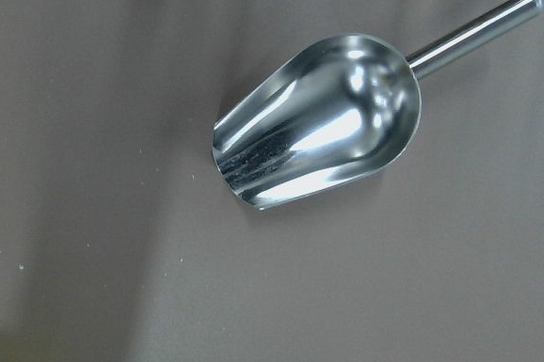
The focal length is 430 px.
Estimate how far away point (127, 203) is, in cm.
32.3
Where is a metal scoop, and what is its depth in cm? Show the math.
Position in the image: (333, 117)
Edge pixels: (345, 36), (413, 134)
Span in the image = √((413 - 345)² + (134 - 36)²) = 119 px
Physical span ≈ 8.0 cm
Distance from the camera = focal length × physical span / span in the image = 430 × 8.0 / 119 = 28.9 cm
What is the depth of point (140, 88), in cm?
32.2
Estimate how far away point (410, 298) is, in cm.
33.4
